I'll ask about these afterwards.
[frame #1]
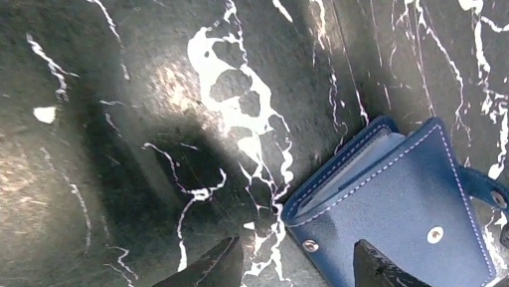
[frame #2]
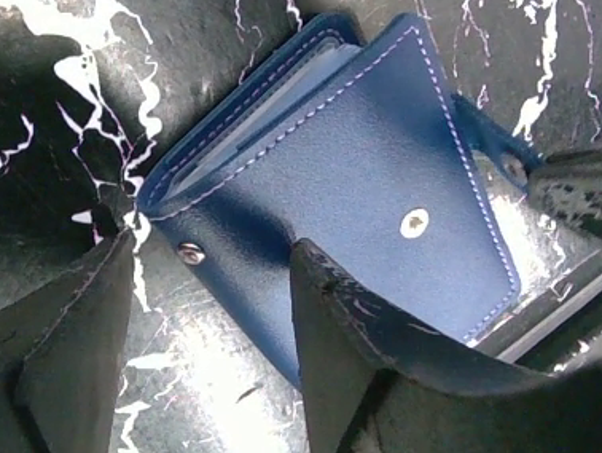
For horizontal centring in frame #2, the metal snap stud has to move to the right.
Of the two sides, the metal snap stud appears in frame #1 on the right.
